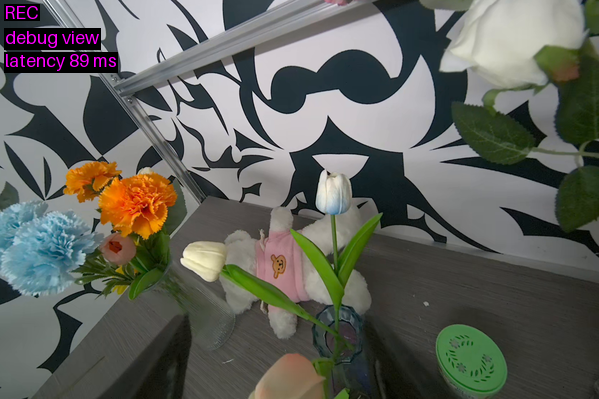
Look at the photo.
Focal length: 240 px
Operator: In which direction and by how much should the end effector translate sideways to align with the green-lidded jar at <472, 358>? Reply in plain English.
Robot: Relative to the jaws, the side-to-side position of the green-lidded jar at <472, 358> is 9 inches to the right.
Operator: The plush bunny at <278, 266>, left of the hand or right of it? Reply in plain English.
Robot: Relative to my fingers, the plush bunny at <278, 266> is on my left.
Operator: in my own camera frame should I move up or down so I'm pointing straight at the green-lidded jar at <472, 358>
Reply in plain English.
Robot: Seen from the hand camera, aiming at the green-lidded jar at <472, 358> calls for a shift down.
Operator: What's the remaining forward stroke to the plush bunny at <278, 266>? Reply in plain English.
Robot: The approach-axis offset between the TCP and the plush bunny at <278, 266> is 11 inches.
